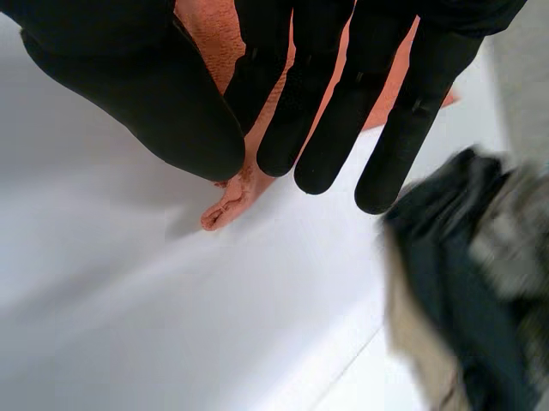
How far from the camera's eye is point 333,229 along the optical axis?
0.858ft

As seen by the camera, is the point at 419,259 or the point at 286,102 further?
the point at 419,259

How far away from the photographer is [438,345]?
29.5cm

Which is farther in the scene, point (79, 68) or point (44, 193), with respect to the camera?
point (44, 193)

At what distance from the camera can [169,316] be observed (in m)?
0.173

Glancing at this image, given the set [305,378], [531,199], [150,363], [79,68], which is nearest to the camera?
[79,68]

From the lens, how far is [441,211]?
0.275m

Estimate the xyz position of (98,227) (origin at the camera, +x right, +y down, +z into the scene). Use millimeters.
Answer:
(-80, 11, 155)

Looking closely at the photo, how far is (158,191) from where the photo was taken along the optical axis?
175mm

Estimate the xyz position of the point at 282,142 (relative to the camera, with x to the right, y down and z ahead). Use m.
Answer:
(0.004, -0.023, 0.131)

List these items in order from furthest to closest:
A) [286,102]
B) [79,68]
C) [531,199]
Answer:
1. [531,199]
2. [286,102]
3. [79,68]

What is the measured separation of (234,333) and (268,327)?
0.026 meters

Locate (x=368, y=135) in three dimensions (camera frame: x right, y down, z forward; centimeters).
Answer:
(8.6, -6.0, 30.1)

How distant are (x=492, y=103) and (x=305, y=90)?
581 mm

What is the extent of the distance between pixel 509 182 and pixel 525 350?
0.148 metres

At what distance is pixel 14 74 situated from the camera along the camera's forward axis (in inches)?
5.48

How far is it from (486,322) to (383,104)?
202 millimetres

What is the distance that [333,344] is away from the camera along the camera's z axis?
253 mm

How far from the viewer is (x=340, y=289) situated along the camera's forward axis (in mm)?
262

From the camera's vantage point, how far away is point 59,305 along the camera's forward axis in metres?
0.143

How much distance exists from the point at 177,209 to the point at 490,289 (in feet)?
0.801

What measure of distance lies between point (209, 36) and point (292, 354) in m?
0.208
